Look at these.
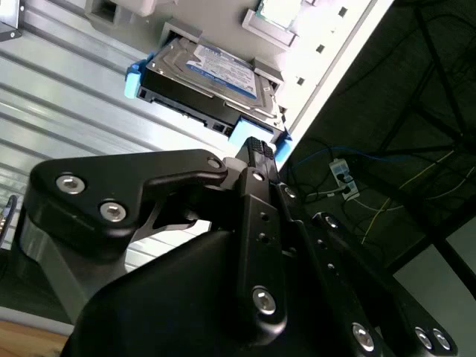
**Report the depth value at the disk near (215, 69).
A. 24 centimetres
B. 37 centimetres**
A

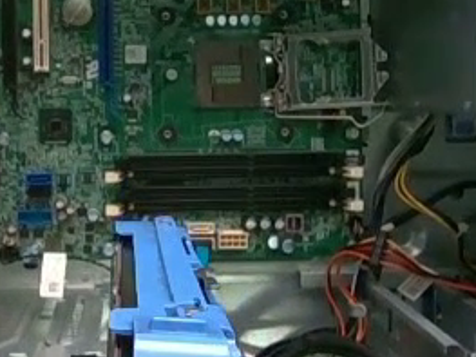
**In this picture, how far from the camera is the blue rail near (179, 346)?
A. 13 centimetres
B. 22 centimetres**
A

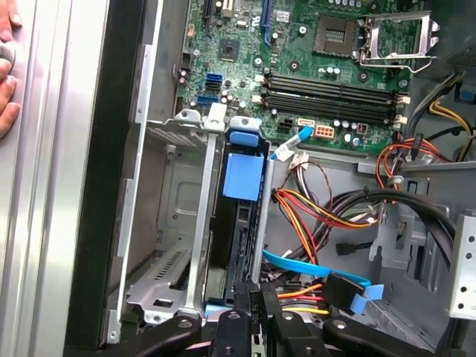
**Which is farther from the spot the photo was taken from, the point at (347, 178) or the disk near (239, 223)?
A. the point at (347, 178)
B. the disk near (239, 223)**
A

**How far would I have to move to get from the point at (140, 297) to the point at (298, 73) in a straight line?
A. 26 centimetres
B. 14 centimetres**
A

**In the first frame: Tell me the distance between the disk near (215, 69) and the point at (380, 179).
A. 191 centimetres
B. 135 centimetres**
B

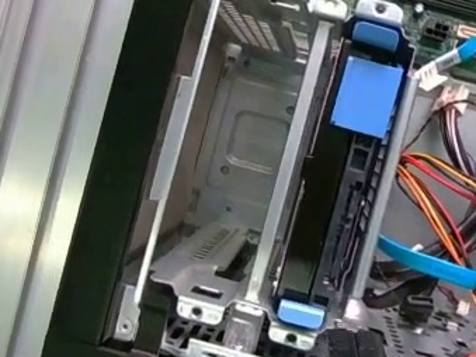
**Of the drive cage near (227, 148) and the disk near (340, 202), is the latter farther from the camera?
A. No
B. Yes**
A

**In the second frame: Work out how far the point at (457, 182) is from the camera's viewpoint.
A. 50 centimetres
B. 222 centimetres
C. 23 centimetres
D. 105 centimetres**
A

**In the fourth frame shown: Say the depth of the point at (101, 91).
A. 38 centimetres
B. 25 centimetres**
A

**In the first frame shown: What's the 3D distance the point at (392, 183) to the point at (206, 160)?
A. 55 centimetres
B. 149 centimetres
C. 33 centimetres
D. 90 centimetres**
B

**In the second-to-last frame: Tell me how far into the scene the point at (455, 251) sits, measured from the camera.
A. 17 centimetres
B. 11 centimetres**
A

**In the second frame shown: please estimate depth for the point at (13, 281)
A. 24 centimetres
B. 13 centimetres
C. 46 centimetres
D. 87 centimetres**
C

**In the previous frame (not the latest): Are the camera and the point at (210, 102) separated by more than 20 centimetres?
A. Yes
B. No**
A

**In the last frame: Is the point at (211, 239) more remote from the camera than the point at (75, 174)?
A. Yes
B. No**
B

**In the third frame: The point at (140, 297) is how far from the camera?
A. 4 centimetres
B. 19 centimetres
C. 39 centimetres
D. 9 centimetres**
B

